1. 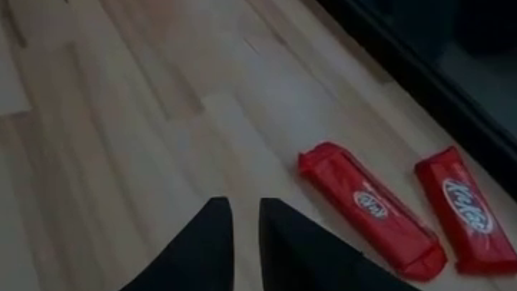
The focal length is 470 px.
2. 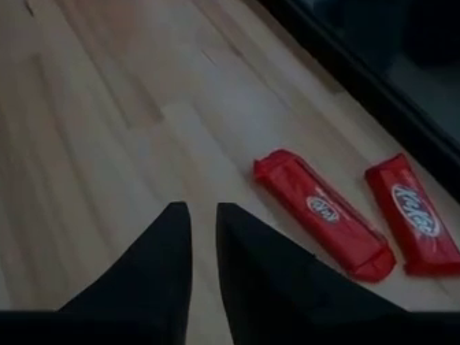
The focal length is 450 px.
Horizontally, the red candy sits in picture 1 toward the right.
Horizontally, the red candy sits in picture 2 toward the right.
